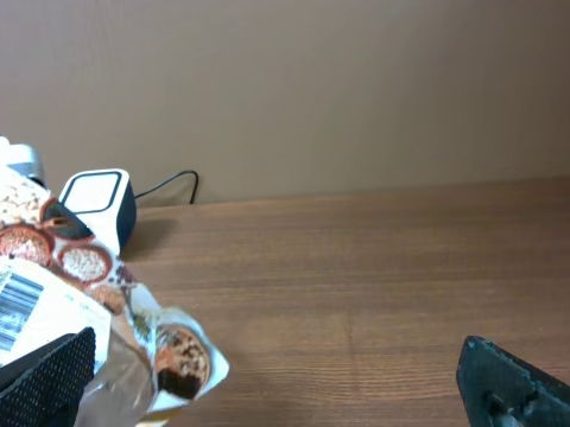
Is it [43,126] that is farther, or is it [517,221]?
[43,126]

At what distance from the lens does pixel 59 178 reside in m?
0.61

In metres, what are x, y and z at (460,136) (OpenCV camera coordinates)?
(0.271, -0.119, 0.603)

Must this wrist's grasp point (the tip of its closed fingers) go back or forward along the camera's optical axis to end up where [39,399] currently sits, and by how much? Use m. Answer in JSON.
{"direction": "back", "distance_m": 0.020}

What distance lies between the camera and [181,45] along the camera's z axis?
0.53 m

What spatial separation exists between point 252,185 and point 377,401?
40.9 centimetres

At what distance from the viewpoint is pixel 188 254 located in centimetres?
49.4

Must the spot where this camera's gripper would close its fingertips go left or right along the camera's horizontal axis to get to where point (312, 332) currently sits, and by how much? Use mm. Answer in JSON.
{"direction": "right", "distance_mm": 29}

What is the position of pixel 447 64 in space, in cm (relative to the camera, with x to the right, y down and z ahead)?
(23.1, -21.3, 55.4)

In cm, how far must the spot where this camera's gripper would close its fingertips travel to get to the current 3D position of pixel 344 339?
26.9

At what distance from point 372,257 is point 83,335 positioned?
1.302ft

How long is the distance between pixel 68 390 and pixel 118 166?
580mm

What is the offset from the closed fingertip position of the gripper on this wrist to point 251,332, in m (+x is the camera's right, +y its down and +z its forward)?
(-0.029, 0.077, 0.265)

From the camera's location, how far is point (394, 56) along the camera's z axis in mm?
547

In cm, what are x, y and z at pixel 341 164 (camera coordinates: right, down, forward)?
(9.0, -7.9, 61.8)

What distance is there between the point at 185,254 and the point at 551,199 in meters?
0.53

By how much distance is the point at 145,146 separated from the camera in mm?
596

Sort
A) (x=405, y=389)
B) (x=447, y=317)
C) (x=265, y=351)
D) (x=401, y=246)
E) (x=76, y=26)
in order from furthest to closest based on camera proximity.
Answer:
(x=76, y=26)
(x=401, y=246)
(x=447, y=317)
(x=265, y=351)
(x=405, y=389)

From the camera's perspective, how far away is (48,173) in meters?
0.61

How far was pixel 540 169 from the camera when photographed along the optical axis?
631 millimetres

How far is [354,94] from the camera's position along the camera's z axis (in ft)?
1.87

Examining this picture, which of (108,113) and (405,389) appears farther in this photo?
(108,113)

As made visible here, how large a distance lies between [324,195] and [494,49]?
0.32 metres

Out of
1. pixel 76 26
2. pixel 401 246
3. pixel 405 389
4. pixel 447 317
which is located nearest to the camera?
pixel 405 389

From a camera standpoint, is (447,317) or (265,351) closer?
(265,351)

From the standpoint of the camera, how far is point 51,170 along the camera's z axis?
60.9 cm

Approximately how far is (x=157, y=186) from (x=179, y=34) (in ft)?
0.78
